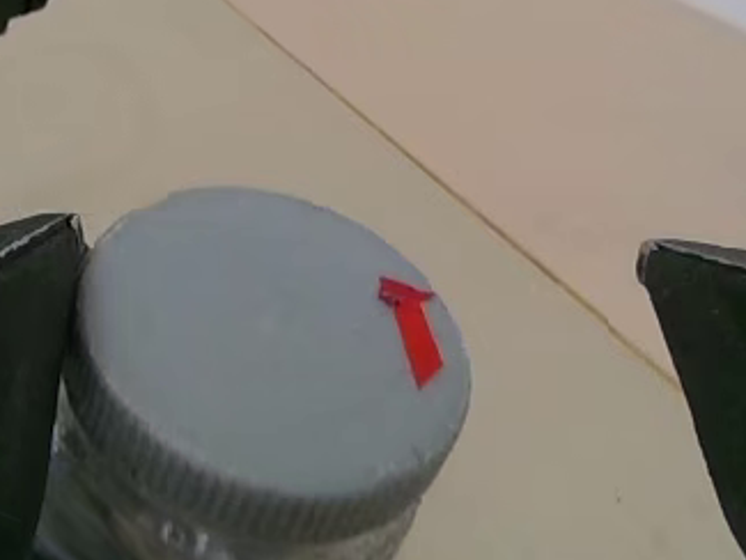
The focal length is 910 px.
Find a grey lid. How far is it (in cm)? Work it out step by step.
Position in the image: (239, 379)
Edge pixels: (82, 320), (465, 416)
Apparent span = √((465 - 82)² + (416 - 320)²) = 395 px
True span ≈ 4.0 cm
Distance from the camera = focal length · true span / apparent span = 910 · 4.0 / 395 = 9.2 cm
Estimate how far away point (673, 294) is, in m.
0.10
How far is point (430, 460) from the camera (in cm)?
8.8
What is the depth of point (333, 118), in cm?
48.5
